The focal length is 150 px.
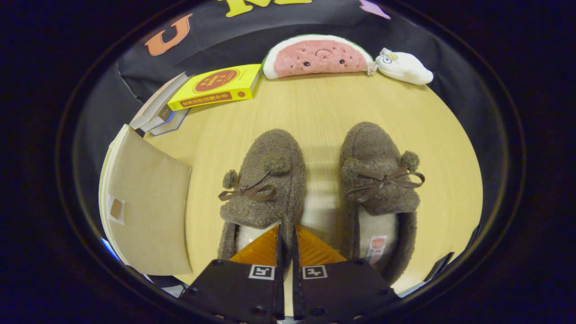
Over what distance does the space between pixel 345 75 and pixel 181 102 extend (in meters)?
0.466

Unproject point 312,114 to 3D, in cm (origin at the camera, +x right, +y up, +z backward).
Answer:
(3.8, 10.7, -25.6)

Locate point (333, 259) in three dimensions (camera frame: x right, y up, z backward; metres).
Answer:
(0.029, -0.077, -0.078)

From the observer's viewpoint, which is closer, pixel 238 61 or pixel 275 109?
pixel 275 109

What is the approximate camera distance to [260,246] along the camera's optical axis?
9.7 cm

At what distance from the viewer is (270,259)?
3.15 inches

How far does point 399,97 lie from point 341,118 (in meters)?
0.207

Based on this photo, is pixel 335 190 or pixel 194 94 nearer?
pixel 335 190

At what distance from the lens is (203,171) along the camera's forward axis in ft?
0.738

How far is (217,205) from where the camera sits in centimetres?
19.3

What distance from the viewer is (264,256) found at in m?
0.083

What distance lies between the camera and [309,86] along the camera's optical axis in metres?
0.305

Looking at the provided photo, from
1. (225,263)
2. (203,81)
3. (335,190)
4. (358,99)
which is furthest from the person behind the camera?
(203,81)

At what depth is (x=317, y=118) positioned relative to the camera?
25.1 centimetres

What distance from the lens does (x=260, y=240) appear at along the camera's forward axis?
106 mm

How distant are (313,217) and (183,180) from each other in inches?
9.14

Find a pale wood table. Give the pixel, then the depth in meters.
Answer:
(314, 108), 0.265 meters

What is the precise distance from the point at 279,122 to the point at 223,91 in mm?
179
